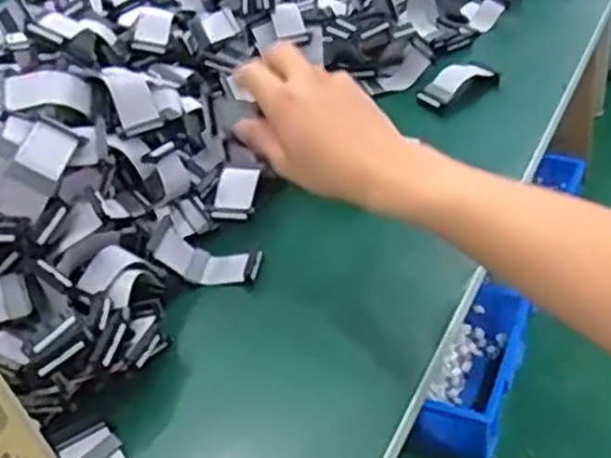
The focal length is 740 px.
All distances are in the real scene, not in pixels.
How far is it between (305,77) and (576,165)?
1250 millimetres

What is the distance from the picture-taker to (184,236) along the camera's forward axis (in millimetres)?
663

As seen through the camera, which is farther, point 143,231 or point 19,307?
point 143,231

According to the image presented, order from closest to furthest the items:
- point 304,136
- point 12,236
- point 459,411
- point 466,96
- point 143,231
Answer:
point 304,136 < point 12,236 < point 143,231 < point 466,96 < point 459,411

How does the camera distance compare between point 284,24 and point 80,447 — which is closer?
point 80,447

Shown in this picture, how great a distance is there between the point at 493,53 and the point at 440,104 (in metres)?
0.179

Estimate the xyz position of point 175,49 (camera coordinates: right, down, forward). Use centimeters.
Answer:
(-13.5, -18.9, 80.5)

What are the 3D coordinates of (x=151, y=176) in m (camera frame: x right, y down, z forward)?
(-0.129, -0.044, 0.648)

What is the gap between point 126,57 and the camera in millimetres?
790

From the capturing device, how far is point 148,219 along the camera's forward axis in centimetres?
63.6

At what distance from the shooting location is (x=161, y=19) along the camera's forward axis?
2.611 feet

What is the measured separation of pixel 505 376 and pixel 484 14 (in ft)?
2.142

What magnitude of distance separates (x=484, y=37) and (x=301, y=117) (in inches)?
20.08

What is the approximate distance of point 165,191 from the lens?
0.647 metres

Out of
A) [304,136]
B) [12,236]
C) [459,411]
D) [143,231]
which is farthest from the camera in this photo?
[459,411]

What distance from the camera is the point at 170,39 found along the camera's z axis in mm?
795

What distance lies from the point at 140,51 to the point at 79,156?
8.61 inches

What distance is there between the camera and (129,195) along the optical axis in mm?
652

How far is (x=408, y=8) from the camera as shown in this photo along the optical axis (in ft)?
2.957

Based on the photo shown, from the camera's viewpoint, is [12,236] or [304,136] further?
[12,236]

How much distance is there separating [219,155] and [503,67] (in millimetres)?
374

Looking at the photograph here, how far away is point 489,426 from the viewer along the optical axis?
1221 mm

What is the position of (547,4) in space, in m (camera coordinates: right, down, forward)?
(0.330, -0.308, 0.982)
